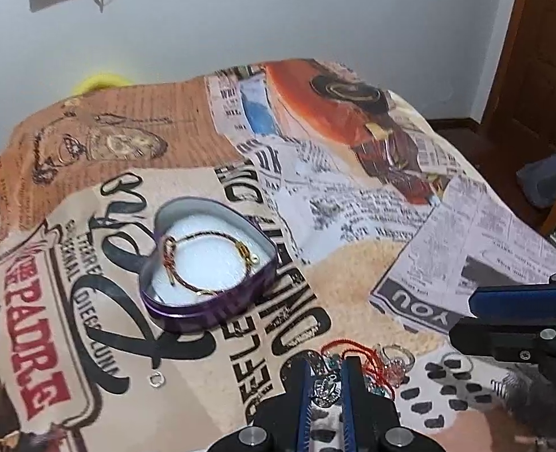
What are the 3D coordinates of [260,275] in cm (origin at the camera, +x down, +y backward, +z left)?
(3.5, -24.8, 1.3)

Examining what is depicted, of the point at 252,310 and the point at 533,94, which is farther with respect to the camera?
the point at 533,94

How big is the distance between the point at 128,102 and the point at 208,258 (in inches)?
19.96

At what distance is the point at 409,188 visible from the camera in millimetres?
396

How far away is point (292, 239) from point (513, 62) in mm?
2088

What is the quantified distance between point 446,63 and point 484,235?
5.916ft

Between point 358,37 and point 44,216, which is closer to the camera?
point 44,216

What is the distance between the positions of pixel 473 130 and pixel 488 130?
0.124m

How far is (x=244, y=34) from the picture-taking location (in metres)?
1.255

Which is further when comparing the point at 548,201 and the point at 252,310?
the point at 548,201

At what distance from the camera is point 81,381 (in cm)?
19.1

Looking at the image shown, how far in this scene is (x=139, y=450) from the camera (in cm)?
15.7

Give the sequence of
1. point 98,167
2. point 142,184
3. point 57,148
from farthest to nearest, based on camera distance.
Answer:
point 57,148 > point 98,167 > point 142,184

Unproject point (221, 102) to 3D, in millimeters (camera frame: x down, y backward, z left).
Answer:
(-251, -678, 117)

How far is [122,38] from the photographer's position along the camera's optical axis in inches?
41.99

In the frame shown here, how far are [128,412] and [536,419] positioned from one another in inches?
9.42

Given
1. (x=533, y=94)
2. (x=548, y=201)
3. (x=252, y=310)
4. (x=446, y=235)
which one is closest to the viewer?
(x=252, y=310)

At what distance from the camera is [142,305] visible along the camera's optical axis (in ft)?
0.821

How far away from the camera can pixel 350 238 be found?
0.277m

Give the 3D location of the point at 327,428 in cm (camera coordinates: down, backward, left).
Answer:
(9.6, -14.6, -2.2)

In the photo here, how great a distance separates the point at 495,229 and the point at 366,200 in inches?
6.40

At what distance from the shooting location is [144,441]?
16.3cm

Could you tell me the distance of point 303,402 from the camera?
0.296 ft
